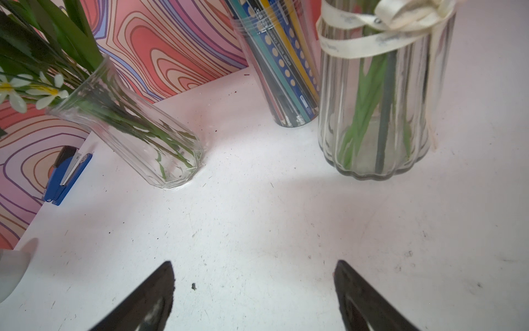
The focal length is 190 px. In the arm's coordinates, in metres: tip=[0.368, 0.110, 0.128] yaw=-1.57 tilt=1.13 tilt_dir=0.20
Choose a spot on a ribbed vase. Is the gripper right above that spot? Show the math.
Ribbed vase: at (372, 129)
Where the gripper would land: (302, 289)
Gap right in the image ≈ 0.086 m
Gap up in the image ≈ 0.097 m
Image right, in the arm's axes = (cos(yaw), sin(yaw)) = (cos(-1.57), sin(-1.57)) = (0.001, -1.000)
Image up, in the arm's axes = (-sin(yaw), cos(yaw)) = (1.000, 0.001)
Move = gap right * image right + gap up * image up = 0.086 * (0.001, -1.000) + 0.097 * (1.000, 0.001) = (0.097, -0.086) m
Target = tip + move = (0.368, 0.110) + (0.097, -0.086) = (0.465, 0.024) m
Distance to move = sqrt(0.097^2 + (-0.086)^2) = 0.130 m
Lined up (within 0.02 m)? 0.130 >= 0.02, so no
